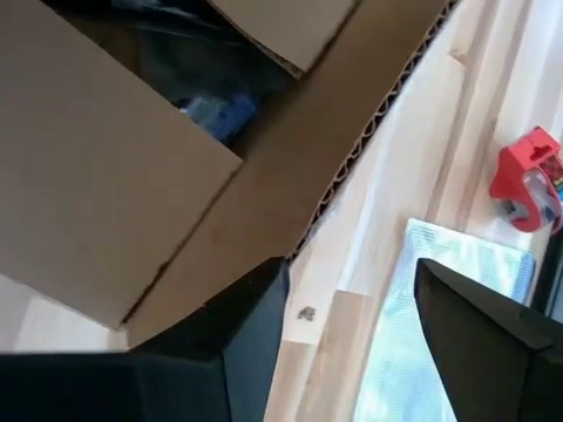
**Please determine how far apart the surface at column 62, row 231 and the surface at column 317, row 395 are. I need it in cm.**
25.9 centimeters

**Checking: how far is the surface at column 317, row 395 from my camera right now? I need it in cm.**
34.0 centimeters

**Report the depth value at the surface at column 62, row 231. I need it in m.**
0.180 meters

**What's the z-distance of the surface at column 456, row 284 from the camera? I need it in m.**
0.083 meters

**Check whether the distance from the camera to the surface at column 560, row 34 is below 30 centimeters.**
nope

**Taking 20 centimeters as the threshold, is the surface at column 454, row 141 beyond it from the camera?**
yep

